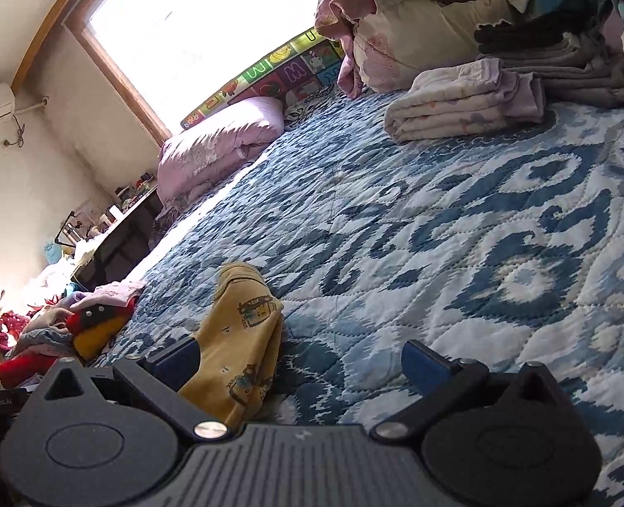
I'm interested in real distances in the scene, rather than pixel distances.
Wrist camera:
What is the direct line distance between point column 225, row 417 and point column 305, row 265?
18.7 centimetres

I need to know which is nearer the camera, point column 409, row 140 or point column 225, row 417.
point column 225, row 417

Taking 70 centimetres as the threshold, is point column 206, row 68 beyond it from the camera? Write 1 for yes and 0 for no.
1

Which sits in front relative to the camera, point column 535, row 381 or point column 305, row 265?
point column 535, row 381

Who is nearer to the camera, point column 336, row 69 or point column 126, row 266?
point column 336, row 69

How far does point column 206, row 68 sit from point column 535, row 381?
205.8 centimetres

